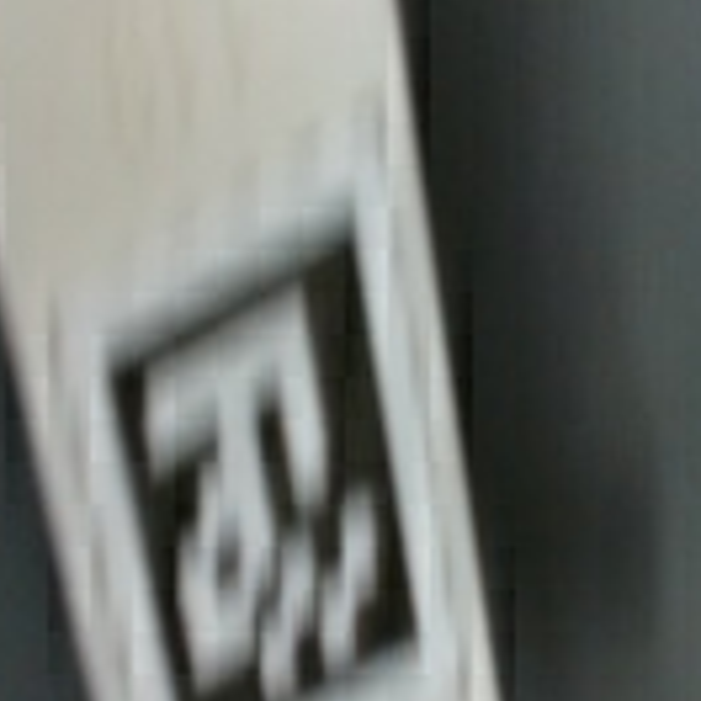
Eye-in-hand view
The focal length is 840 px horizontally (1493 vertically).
A string stretched from the point at <698, 326> to the point at <289, 77> would measure 2.3 inches.
Comparing the point at <639, 650> and the point at <353, 13>, the more distant object is the point at <639, 650>.
From the viewpoint of this photo, the point at <698, 326> is 3.8 inches away.
